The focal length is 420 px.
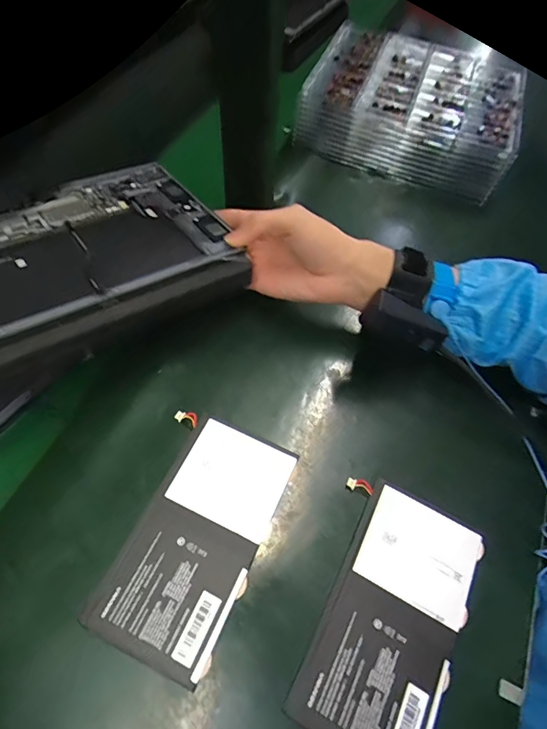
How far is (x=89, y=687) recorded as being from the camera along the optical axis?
0.272m

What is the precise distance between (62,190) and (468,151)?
1.394ft

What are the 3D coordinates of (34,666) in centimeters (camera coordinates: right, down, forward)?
(-15.6, 19.6, 27.6)

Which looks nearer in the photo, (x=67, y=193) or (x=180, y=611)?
(x=180, y=611)

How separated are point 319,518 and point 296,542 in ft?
0.086

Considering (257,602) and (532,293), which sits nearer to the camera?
(257,602)

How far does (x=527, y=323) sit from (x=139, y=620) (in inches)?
14.61

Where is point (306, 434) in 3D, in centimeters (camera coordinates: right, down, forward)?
(2.9, 6.0, 36.7)

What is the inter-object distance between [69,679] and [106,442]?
0.159m

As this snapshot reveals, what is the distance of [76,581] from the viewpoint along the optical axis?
0.978ft

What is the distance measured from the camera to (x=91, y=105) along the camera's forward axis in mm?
723

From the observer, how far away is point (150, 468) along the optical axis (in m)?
0.343

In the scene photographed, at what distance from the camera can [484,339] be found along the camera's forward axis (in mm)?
366

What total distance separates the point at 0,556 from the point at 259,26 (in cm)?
43.3

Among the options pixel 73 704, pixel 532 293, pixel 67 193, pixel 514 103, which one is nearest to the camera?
pixel 73 704

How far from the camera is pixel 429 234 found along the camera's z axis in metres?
0.627

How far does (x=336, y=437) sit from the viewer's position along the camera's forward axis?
1.205 ft

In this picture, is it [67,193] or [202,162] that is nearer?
[67,193]

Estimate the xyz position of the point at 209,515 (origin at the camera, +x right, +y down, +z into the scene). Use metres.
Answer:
(-0.050, 0.117, 0.328)

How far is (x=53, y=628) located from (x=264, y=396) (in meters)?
0.227

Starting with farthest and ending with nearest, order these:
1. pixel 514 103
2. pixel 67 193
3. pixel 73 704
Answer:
1. pixel 514 103
2. pixel 67 193
3. pixel 73 704

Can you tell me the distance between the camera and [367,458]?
36.7 centimetres

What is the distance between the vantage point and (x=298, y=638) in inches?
11.51
